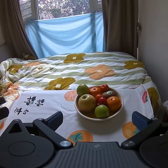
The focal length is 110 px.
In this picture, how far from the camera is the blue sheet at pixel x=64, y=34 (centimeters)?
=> Depth: 153 centimeters.
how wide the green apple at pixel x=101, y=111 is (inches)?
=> My estimate is 2 inches.
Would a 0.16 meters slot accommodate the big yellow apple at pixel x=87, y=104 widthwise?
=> yes
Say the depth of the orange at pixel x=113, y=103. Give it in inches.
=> 16 inches, roughly.
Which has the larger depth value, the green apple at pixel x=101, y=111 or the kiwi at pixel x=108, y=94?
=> The farther one is the kiwi.
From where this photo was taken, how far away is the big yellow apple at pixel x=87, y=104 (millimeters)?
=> I'd estimate 397 millimeters.
